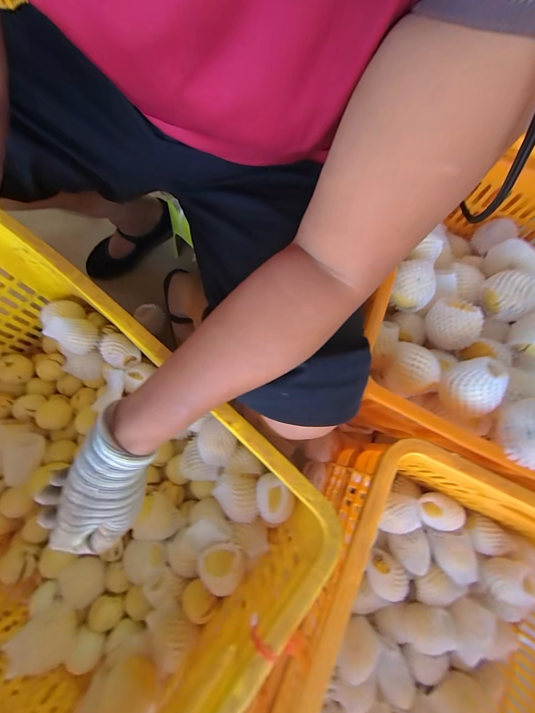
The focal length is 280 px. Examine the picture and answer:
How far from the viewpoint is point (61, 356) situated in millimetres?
522

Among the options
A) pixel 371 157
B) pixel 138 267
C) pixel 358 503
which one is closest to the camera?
pixel 371 157

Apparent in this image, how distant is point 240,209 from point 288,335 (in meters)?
0.21

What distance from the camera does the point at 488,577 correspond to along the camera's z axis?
0.45m

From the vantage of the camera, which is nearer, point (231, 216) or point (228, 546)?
point (231, 216)

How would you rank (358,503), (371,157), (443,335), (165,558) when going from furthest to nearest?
(165,558) > (443,335) > (358,503) > (371,157)

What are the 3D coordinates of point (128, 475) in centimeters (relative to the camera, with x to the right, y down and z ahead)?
(-11.4, 9.8, 22.9)

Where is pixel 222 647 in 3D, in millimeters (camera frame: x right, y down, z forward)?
(-47, 305, 291)

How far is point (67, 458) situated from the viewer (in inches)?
18.55

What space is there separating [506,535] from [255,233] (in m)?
0.61

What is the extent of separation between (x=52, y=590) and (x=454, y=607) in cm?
60.6

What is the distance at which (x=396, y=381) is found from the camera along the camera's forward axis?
1.161 ft

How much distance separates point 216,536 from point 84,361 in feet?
1.22

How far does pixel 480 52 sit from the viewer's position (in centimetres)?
11.2

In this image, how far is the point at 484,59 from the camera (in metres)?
0.11

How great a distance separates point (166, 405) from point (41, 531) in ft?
1.43

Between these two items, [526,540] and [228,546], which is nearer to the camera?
[228,546]

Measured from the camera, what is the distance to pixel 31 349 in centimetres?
55.0

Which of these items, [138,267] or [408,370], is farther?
[138,267]

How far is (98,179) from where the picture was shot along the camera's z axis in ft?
1.36

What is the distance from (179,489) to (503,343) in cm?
53.6

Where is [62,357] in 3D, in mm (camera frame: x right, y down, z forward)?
(-385, 1, 523)

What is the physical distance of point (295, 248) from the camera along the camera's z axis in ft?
0.76
